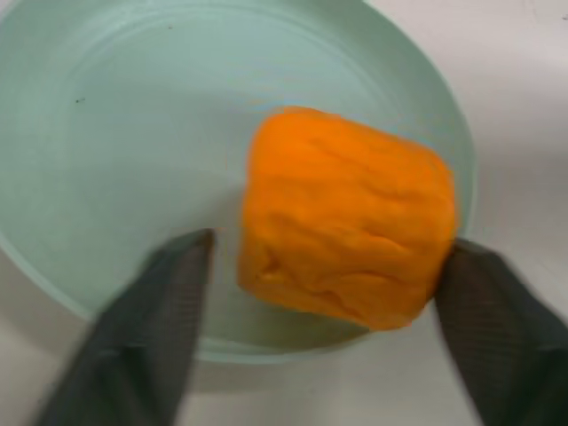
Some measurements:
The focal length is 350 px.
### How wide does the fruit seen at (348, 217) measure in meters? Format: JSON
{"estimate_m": 0.053}

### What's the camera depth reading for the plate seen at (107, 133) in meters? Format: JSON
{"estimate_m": 0.144}

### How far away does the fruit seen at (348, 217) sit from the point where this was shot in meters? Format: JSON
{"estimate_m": 0.082}

